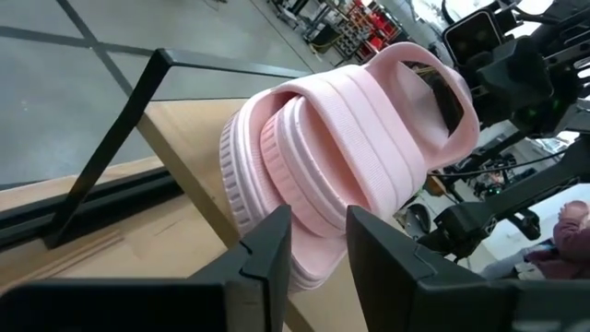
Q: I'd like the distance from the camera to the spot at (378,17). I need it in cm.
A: Looks like 458.7 cm.
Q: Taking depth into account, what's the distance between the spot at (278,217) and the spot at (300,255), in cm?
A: 4.2 cm
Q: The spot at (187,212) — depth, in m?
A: It's 0.318 m away.
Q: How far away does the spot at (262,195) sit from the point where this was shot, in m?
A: 0.125 m, roughly.
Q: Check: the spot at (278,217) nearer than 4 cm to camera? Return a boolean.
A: false
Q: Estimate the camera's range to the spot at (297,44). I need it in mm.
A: 4675 mm or so.
